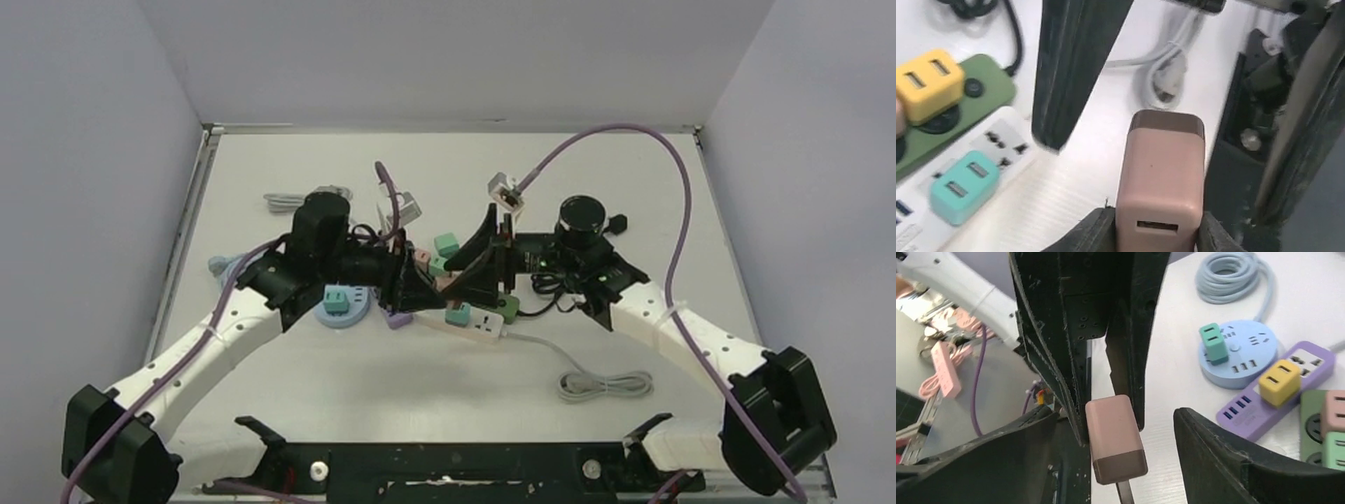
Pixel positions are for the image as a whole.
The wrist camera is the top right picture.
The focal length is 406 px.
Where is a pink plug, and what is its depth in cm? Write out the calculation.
Pixel: (1160, 177)
Edges: (1119, 188), (1203, 198)
Apparent size = √((1203 − 1119)² + (198 − 188)²) = 85 px
Real size ≈ 2.5 cm
Depth = focal length × real size / apparent size = 406 × 2.5 / 85 = 11.9 cm
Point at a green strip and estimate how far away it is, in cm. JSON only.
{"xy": [989, 85], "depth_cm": 32.8}
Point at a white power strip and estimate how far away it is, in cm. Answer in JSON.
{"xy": [896, 229], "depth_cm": 26.9}
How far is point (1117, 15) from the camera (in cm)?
14.3
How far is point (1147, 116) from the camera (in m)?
0.14
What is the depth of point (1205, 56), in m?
0.52
